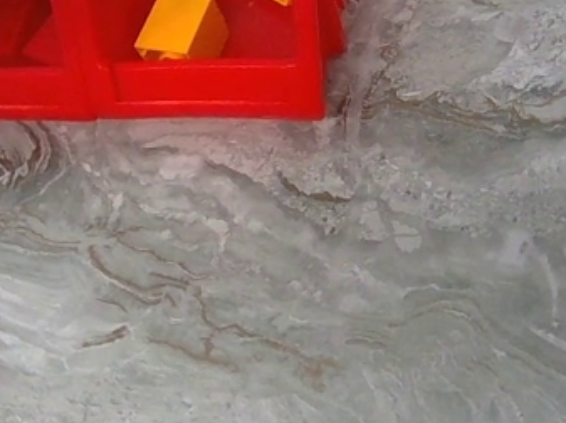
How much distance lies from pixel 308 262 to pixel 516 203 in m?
0.097

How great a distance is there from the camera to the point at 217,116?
0.317 meters

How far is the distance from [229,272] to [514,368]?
13.2 cm

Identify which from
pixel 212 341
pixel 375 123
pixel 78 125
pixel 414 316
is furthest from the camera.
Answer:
pixel 78 125

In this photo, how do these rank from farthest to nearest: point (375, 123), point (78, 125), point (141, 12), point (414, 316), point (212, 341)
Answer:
point (78, 125)
point (141, 12)
point (375, 123)
point (212, 341)
point (414, 316)

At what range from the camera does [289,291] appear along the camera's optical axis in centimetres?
30.1

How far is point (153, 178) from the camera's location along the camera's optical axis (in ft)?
1.136

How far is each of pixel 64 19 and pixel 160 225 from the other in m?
0.111

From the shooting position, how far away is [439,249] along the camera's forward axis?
0.289 m

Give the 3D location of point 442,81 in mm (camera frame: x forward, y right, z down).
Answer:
(321, 80, -65)

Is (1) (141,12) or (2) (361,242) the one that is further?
(1) (141,12)

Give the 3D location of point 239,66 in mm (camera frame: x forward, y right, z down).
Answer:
(297, -20, -67)

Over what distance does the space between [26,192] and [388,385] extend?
0.733 feet

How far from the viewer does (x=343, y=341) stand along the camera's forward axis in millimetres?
285

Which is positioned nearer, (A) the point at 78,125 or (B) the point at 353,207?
(B) the point at 353,207

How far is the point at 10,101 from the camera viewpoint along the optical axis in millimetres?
345

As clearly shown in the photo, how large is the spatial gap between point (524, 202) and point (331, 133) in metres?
0.098

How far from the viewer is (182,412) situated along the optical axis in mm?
293

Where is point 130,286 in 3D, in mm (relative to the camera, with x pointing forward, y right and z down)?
(324, -74, 36)

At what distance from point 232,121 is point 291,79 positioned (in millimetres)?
63

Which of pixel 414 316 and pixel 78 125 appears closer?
pixel 414 316

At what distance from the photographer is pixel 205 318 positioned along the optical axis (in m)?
0.307

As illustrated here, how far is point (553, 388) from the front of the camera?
25.5 cm
